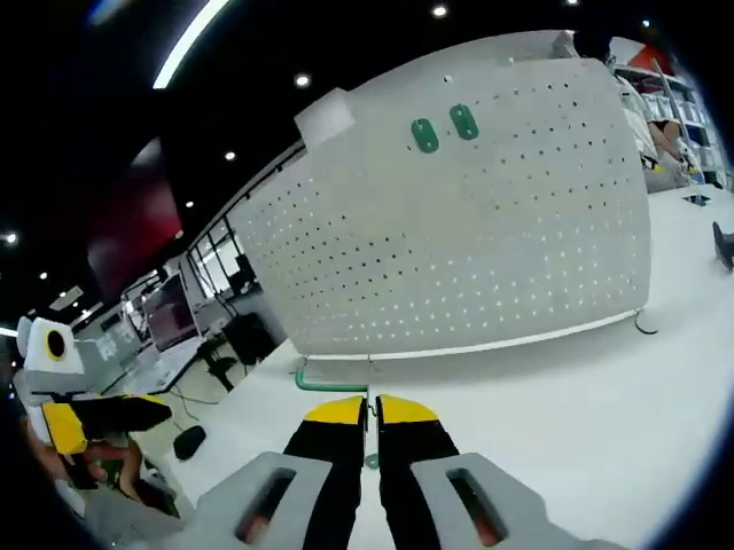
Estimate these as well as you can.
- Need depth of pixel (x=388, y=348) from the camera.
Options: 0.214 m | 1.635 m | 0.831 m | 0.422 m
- 0.422 m
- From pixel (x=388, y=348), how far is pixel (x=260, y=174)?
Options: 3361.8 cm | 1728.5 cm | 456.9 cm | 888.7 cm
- 456.9 cm
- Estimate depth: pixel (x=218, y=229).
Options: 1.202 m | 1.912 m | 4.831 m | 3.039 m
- 4.831 m
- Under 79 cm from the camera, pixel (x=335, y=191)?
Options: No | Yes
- Yes
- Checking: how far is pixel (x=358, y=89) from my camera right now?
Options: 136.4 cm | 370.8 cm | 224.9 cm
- 224.9 cm
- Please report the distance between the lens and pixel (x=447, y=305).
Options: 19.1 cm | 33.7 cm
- 33.7 cm
